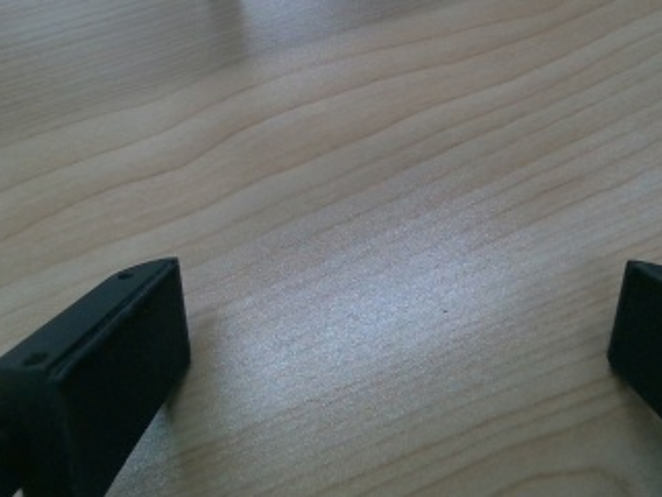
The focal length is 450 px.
From the lens, the spot at (656, 369) is about sixty-nine millimetres away.
In terms of distance to the camera, between the spot at (83, 158) and the spot at (323, 301) the larger belongs to the spot at (83, 158).
Between the spot at (259, 338) and the spot at (534, 52), the one closer to the camera is the spot at (259, 338).
From where the picture was taken, the spot at (499, 394) is about ninety-three millimetres away.
Judging by eye, the spot at (214, 36) is one hundred forty-seven millimetres from the camera.
